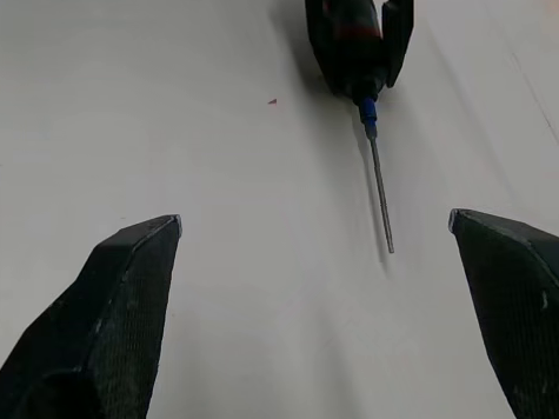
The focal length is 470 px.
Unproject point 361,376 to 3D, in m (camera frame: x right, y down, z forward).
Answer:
(0.042, 0.084, 0.240)

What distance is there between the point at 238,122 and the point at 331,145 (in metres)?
0.059

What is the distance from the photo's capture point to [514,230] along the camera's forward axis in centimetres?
8.2

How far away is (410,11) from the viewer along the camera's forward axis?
0.266 meters

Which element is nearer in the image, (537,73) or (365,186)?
(365,186)

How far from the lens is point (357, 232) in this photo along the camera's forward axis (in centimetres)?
26.9

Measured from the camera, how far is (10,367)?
0.058 m

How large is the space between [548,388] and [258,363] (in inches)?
6.77

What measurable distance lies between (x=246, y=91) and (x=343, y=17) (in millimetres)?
73

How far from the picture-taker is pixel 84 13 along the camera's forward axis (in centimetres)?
26.8

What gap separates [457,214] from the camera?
10.3 cm

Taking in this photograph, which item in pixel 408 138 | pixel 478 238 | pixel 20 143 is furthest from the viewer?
pixel 408 138

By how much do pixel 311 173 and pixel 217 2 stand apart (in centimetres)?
13.2

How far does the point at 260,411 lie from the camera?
219mm

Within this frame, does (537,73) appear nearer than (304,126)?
No

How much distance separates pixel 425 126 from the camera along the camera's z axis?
31.6 cm

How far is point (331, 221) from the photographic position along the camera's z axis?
0.876 feet

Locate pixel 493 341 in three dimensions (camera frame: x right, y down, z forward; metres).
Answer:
(0.039, 0.024, 0.086)

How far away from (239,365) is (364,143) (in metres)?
0.154

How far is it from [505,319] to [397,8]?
9.02 inches

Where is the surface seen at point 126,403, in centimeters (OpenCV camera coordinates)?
(-2.2, 2.8, 6.9)

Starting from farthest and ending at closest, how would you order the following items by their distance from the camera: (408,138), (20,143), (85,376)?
(408,138) > (20,143) > (85,376)

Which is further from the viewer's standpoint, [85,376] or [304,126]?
[304,126]
